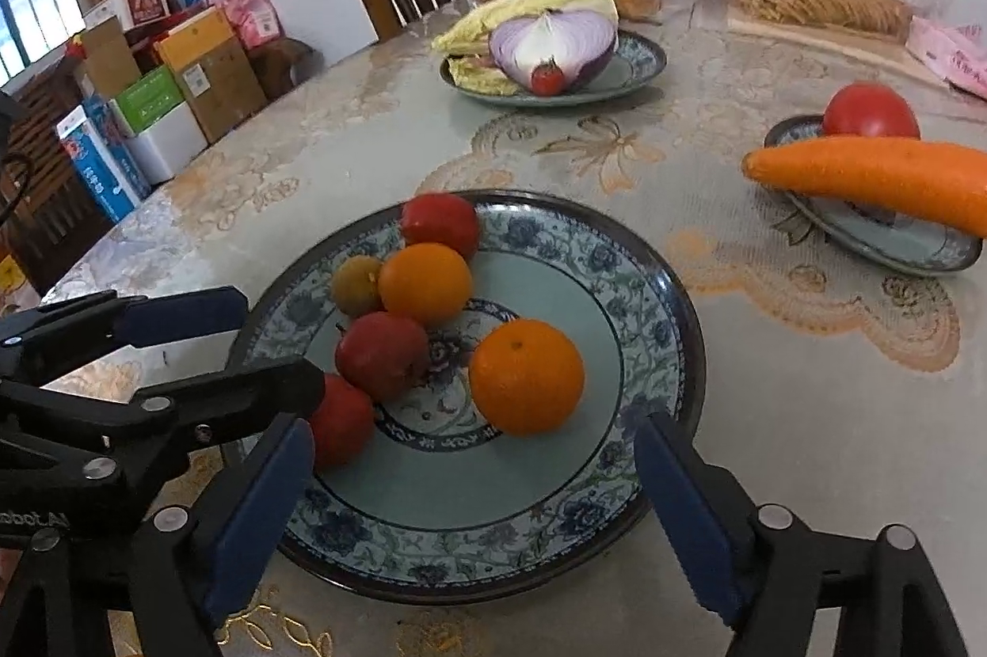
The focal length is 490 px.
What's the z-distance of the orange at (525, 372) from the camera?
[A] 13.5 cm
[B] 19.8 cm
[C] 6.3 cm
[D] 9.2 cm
[A] 13.5 cm
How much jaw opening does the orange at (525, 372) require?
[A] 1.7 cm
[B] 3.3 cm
[B] 3.3 cm
